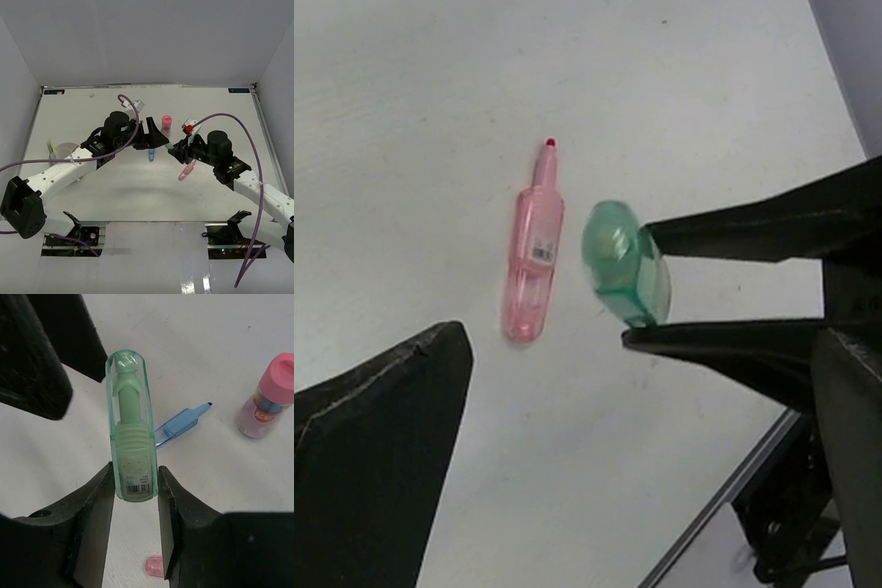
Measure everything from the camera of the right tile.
- Should the hand be moved left or right to match up with the pink highlighter at pixel x=531, y=264?
= left
- Looking at this photo, what's the depth of the pink highlighter at pixel x=531, y=264 in m? Round it. Leave out the unit.
= 0.37
